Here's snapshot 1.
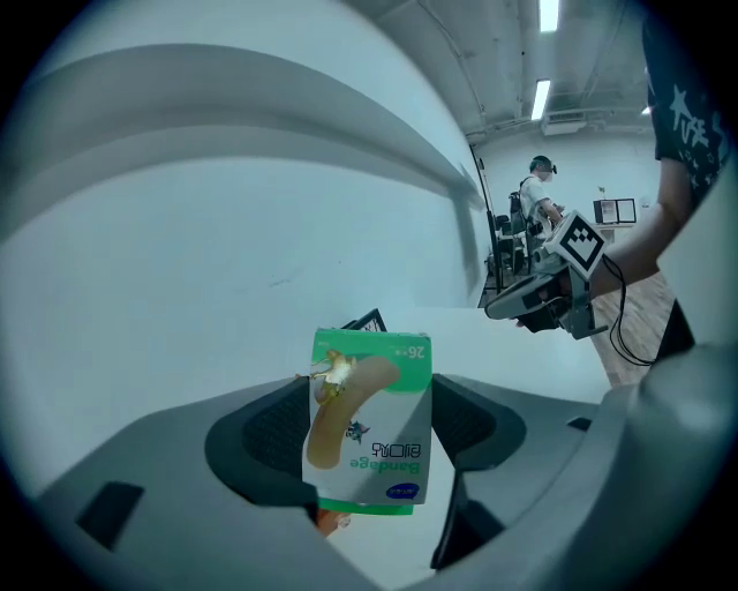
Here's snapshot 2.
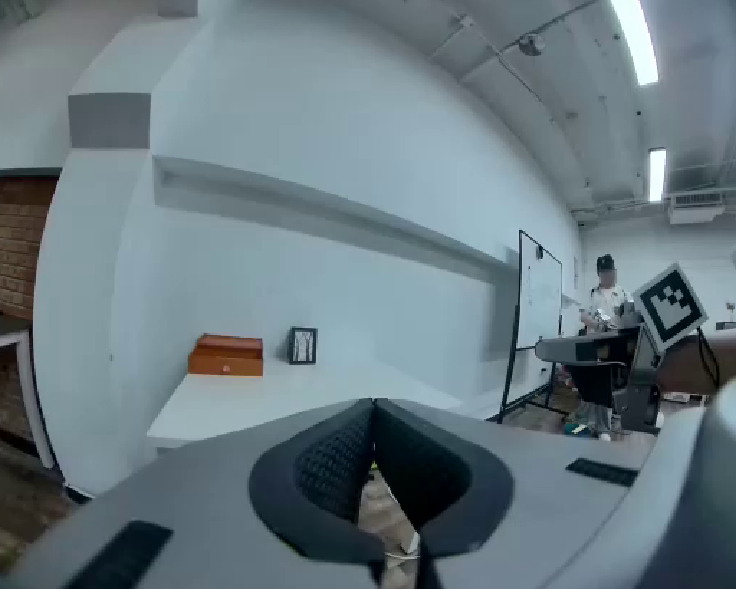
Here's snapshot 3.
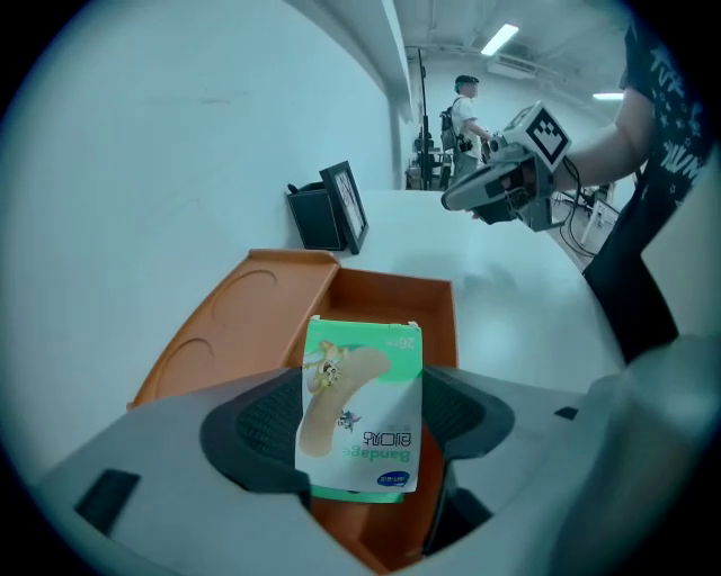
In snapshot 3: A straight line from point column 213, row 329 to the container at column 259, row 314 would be 58 mm long.
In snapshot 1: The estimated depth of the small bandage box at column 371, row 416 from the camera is 78 mm.
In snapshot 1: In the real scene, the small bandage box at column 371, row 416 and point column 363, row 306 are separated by 512 mm, point to point.
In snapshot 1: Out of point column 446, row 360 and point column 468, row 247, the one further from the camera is point column 468, row 247.
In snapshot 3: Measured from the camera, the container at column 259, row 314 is 158 mm away.
